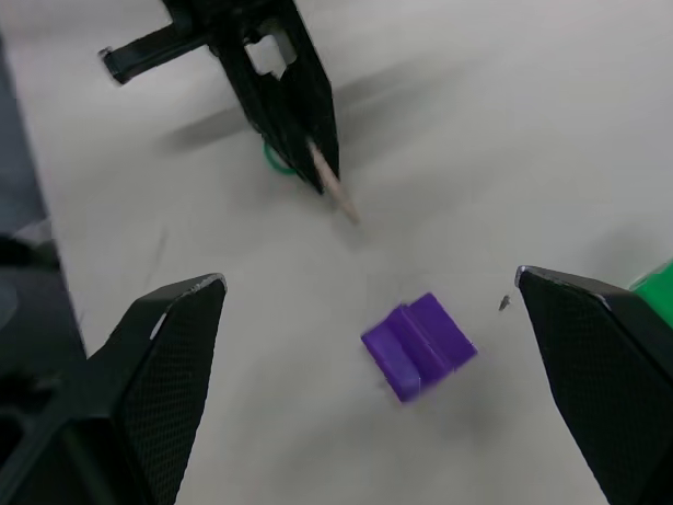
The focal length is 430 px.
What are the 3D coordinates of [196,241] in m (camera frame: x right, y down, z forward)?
(-0.064, -0.005, 0.194)

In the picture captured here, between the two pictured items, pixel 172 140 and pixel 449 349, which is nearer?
pixel 449 349

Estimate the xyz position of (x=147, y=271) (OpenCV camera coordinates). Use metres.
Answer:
(-0.084, 0.008, 0.189)

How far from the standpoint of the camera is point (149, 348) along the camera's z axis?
6.3 centimetres

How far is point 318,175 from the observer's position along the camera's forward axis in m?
0.178

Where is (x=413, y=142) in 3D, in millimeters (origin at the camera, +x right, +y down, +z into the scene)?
(39, -55, 217)

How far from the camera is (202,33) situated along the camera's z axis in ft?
0.551

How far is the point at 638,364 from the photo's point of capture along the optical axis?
0.063 metres

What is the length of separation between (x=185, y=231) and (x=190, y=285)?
0.119 metres

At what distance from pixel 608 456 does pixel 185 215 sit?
182mm

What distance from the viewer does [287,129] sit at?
17.0 cm

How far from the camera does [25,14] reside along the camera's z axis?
10.78 inches

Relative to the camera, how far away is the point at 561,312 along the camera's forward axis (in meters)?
0.085

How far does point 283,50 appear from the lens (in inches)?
7.08

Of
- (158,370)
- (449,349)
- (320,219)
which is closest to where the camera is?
(158,370)

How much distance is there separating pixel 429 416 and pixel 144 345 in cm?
11.7

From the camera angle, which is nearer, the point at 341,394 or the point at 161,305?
the point at 161,305

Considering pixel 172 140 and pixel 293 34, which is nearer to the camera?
pixel 293 34

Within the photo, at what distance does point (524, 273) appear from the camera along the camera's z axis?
0.103 metres

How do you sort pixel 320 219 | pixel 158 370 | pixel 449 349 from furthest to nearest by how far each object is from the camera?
pixel 320 219 > pixel 449 349 > pixel 158 370

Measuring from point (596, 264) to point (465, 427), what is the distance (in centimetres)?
9.5

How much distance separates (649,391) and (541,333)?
0.112 feet

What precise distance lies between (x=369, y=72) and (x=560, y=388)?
200 mm
